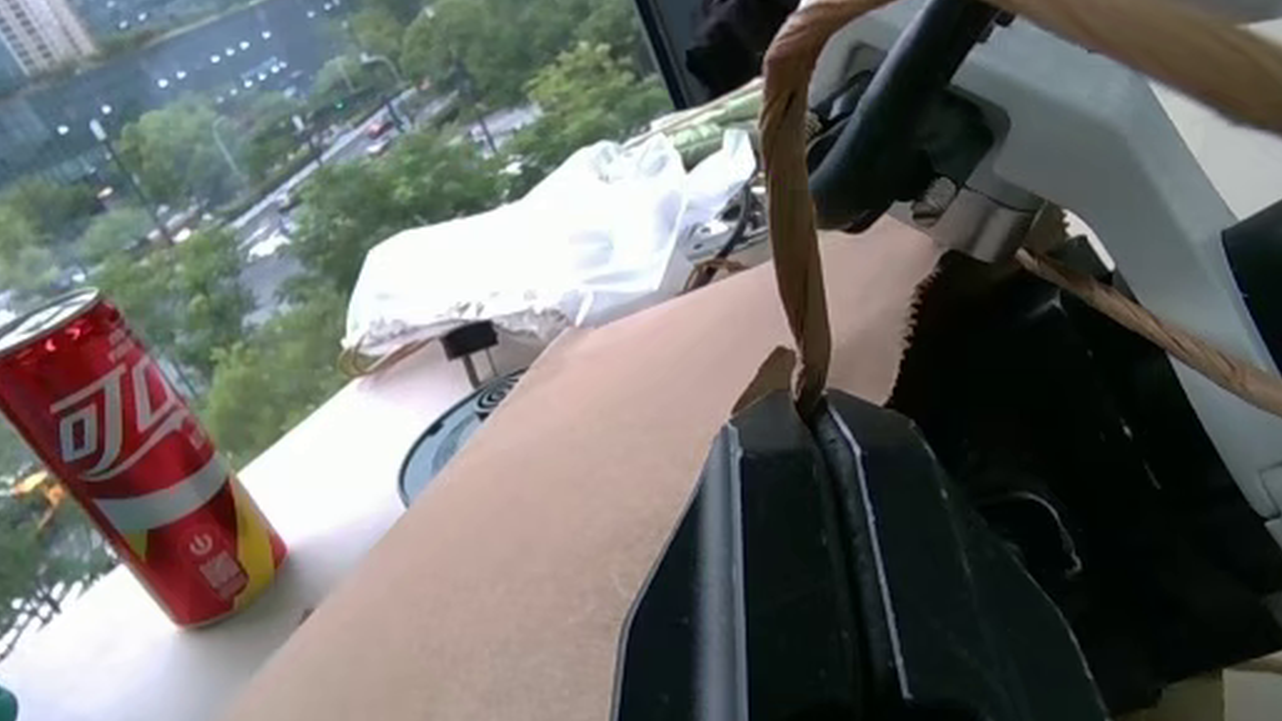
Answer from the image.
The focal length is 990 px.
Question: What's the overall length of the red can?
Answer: Approximately 6.0 inches.

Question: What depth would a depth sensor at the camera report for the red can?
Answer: About 15.6 inches from the camera.

